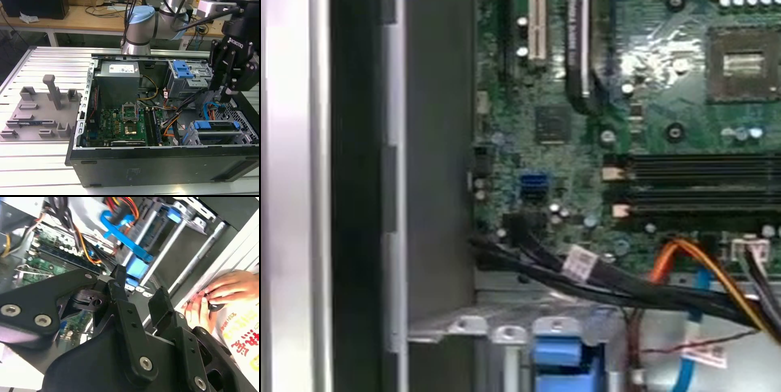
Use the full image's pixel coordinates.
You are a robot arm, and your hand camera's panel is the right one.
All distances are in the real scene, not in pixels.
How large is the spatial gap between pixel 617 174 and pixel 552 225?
0.161ft

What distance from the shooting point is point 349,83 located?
238 millimetres

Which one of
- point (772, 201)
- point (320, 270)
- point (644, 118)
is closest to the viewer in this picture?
point (772, 201)

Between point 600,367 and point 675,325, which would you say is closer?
point 600,367

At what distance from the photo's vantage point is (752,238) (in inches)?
12.93

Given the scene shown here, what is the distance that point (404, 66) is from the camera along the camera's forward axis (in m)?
0.244

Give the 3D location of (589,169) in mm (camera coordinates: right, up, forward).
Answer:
(40, 15, 372)

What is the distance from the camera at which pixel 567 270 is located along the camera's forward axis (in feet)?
1.003

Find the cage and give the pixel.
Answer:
(452, 328)

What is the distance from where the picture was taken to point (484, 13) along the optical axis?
0.394 metres

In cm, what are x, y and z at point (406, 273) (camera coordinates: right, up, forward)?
(-4.2, -2.9, 23.7)

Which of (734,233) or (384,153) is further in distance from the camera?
(734,233)

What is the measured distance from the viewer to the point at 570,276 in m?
0.307

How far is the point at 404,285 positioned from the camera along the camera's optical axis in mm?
234

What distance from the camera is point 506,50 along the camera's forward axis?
38.4 centimetres

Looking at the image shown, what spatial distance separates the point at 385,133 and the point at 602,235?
166mm

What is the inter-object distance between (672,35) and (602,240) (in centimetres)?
12.3

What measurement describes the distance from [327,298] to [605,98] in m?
0.227
